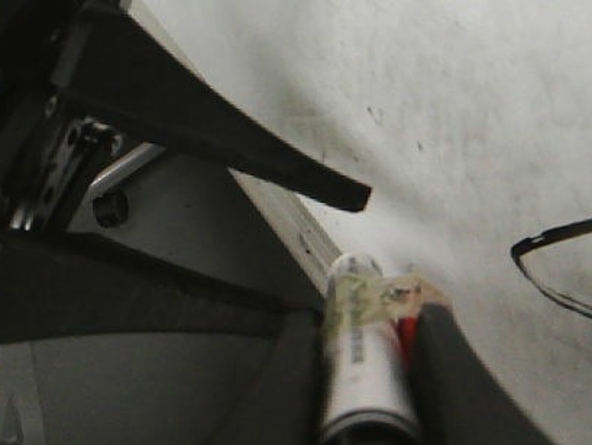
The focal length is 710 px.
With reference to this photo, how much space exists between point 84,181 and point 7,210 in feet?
0.124

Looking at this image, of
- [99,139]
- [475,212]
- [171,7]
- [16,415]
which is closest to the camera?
[99,139]

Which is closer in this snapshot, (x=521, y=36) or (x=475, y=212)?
(x=521, y=36)

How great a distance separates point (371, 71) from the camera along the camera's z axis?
24.8cm

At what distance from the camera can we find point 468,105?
21.8 cm

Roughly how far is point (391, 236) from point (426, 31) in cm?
7.6

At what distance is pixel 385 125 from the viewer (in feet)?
0.813

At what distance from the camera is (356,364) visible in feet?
0.308

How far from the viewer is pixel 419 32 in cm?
22.7

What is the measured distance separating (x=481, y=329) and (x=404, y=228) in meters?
0.044

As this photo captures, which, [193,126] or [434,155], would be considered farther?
[434,155]

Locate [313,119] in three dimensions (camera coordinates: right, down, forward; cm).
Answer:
(0.7, -4.1, 27.9)

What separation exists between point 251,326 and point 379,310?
54 mm

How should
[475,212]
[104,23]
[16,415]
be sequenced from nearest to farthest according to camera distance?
[104,23]
[475,212]
[16,415]

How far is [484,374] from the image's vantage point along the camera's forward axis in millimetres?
89

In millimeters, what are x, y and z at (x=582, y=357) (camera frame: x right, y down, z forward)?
(84, 40, 207)

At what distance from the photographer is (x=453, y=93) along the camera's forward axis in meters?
0.221

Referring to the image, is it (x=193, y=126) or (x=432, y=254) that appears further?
(x=432, y=254)

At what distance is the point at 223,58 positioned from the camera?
319 mm

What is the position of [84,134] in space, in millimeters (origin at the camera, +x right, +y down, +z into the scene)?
(-54, -23, 188)

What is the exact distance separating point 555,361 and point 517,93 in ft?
0.271

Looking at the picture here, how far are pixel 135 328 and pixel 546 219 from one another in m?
0.121

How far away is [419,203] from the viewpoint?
0.244 meters
